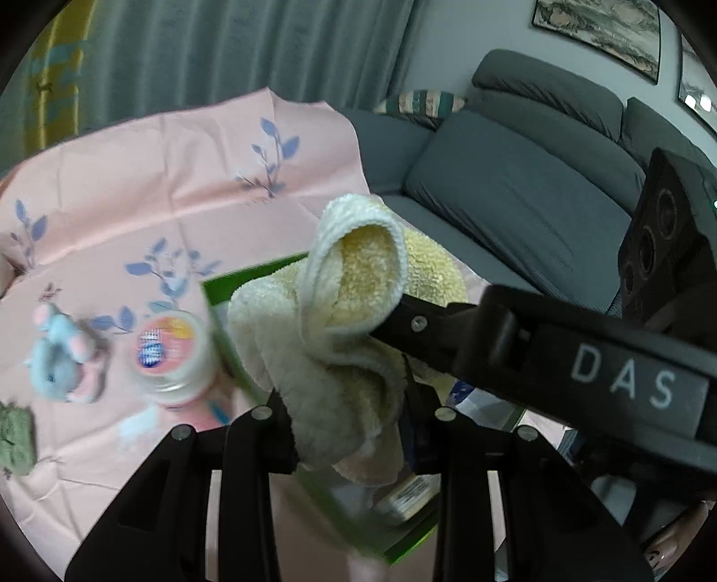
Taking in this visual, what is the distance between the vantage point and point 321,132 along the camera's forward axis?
22.19 inches

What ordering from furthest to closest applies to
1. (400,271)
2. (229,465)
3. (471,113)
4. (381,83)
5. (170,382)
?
(381,83), (471,113), (170,382), (400,271), (229,465)

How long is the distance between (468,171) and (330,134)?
1.220 ft

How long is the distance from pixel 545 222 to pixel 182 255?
2.447 ft

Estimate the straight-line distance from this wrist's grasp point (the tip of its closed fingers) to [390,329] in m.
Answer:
0.06

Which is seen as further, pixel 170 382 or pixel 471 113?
pixel 471 113

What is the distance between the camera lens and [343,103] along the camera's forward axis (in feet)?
3.43

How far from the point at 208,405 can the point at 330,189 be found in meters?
0.57

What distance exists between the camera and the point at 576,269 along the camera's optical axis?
0.50m

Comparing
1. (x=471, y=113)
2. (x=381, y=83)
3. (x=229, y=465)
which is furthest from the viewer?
(x=381, y=83)

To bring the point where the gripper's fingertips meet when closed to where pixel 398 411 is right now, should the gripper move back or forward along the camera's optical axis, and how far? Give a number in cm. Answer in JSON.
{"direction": "back", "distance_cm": 4.1}

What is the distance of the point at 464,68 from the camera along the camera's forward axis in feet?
2.76

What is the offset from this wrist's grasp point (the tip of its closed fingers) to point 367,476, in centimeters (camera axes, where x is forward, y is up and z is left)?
(-3.4, -4.2, -0.4)

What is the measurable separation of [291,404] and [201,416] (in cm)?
13.8

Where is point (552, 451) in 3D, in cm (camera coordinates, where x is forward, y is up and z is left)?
(5.2, -4.4, -5.3)

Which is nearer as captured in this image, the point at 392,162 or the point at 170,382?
the point at 170,382

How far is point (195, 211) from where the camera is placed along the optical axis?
0.45 m

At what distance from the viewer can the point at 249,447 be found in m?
0.06

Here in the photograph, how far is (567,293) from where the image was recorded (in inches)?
20.28

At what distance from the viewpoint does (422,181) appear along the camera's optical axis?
0.73 m

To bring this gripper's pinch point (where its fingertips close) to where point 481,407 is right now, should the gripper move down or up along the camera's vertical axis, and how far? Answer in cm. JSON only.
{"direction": "down", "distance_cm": 9.3}

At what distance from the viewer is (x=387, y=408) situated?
3.54 inches

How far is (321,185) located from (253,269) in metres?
0.42

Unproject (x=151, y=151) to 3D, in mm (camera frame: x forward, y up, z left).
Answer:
(360, 271, 397)

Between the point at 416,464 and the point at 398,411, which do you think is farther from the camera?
the point at 398,411

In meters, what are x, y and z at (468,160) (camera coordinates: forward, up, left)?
(0.653, 0.365, -0.300)

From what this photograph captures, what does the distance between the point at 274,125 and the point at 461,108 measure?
0.67 m
